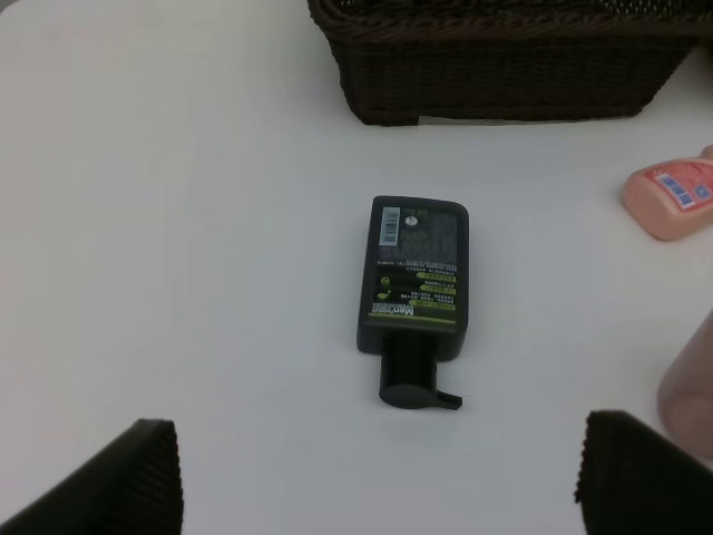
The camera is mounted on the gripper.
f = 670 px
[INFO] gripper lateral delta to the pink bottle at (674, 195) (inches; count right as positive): 8.0
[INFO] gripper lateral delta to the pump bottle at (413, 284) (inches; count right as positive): 1.1
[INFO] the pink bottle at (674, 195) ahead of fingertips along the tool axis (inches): 12.9
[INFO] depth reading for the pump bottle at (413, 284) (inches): 15.8
